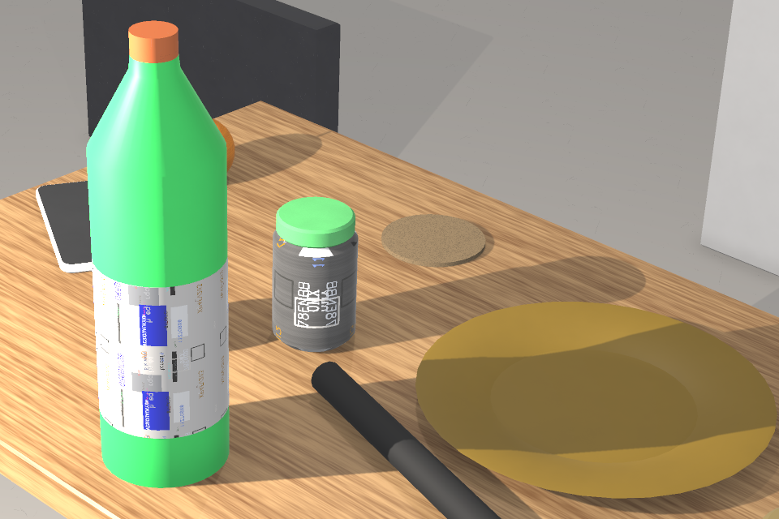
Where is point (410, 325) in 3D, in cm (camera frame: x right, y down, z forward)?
(1.6, 5.2, 138.6)

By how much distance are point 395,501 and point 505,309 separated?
25.3cm

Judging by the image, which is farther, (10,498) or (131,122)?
(10,498)

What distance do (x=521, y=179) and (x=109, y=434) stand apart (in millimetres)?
2333

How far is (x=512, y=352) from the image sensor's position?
1.343 meters

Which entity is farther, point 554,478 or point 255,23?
point 255,23

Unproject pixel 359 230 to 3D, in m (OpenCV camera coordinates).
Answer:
(-0.026, -0.025, 1.524)

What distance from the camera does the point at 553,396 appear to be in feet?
4.253

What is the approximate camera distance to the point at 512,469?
119.7 centimetres

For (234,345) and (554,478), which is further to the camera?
(234,345)

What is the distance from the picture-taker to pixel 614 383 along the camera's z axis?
1.314 m

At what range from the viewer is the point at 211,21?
124.96 inches

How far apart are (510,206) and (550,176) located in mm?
1914

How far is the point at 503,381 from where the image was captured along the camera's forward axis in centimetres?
131.1

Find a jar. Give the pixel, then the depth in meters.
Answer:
(314, 274), 1.307 meters

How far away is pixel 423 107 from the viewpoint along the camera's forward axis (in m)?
3.750

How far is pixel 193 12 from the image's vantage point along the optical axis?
10.497 feet

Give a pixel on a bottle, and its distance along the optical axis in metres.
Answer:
[160, 272], 1.107 metres

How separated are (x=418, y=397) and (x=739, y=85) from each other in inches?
75.90
